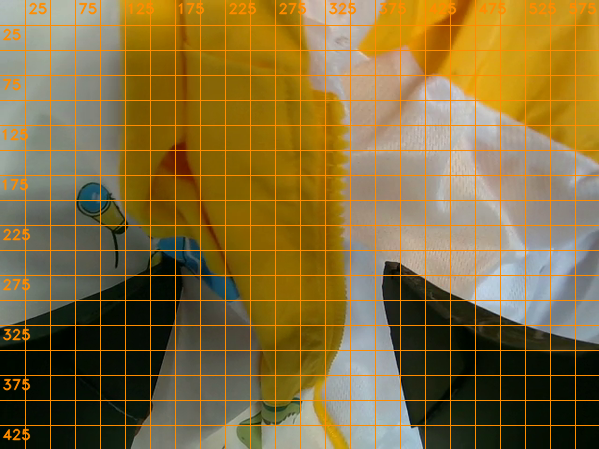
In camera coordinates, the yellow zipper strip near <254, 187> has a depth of 10.9 centimeters.
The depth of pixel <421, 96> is 13.2 centimeters.
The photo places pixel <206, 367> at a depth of 14.5 centimeters.
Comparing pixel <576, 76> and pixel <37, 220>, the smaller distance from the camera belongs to pixel <37, 220>.
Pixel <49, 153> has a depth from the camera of 11.3 centimeters.
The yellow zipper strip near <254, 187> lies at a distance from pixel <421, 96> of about 7.2 centimeters.
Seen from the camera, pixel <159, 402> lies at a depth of 14.5 centimeters.
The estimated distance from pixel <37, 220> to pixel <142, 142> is 4.6 centimeters.
